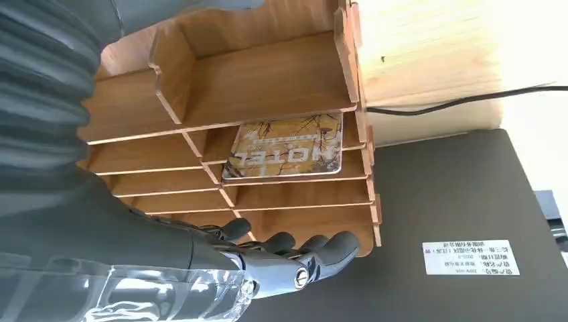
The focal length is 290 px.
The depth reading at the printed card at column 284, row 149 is 14.1 cm.
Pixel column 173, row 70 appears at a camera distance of 17.5 cm.
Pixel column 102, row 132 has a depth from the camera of 19.3 cm.
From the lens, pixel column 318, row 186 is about 22.3 cm away.
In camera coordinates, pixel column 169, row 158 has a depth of 20.7 cm.
